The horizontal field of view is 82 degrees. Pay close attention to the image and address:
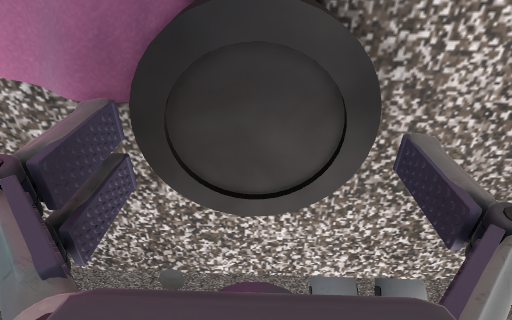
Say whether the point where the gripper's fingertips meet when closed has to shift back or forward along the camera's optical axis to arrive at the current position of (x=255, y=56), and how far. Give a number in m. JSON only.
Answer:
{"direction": "back", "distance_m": 0.018}

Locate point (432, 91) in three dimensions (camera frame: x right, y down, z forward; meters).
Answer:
(0.091, -0.035, 0.153)

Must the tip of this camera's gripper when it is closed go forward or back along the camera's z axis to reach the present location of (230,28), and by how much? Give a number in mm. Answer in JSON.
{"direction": "back", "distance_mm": 27}

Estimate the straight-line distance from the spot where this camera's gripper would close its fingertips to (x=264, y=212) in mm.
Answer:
46

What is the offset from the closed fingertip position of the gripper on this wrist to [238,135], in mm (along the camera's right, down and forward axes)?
(-10, -6, 4)

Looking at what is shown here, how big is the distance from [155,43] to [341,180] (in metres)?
0.104

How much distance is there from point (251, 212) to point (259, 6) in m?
0.102

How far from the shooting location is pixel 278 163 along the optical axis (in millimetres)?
146

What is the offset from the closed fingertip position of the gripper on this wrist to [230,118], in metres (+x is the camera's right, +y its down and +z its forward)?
(-0.014, -0.013, -0.002)

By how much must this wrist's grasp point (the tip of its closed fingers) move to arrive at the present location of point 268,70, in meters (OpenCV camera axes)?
(0.003, -0.030, -0.015)

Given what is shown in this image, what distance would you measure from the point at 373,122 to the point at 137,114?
0.336ft

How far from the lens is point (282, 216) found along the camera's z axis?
0.669ft

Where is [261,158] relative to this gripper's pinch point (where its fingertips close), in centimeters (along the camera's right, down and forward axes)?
(0.0, 0.5, 1.2)

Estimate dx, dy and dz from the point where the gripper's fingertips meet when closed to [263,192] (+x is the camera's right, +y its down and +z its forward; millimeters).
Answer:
(2, 23, 25)

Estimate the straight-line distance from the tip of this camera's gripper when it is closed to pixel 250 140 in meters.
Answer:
0.008

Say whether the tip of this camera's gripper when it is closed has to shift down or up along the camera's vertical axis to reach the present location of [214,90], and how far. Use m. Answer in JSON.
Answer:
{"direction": "up", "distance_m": 0.024}

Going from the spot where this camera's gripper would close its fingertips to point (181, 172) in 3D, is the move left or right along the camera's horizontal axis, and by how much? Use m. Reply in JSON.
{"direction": "left", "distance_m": 0.039}

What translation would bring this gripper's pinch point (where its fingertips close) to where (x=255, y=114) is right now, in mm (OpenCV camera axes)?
(-3, -15, -3)

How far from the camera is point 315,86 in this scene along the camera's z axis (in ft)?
0.401

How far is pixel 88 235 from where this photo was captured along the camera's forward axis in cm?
10.6
